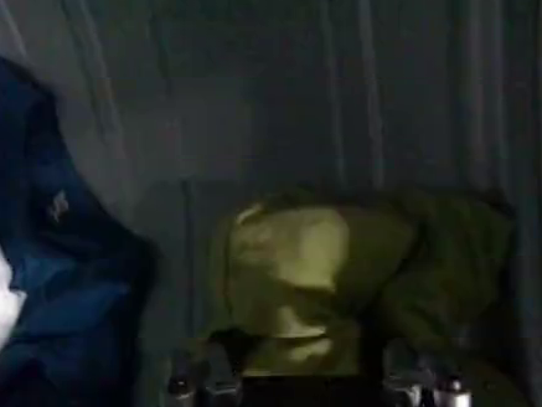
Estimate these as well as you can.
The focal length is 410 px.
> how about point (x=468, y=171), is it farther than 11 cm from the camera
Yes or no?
Yes
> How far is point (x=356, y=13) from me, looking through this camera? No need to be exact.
Around 20 cm
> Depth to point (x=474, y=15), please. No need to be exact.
Around 19 cm
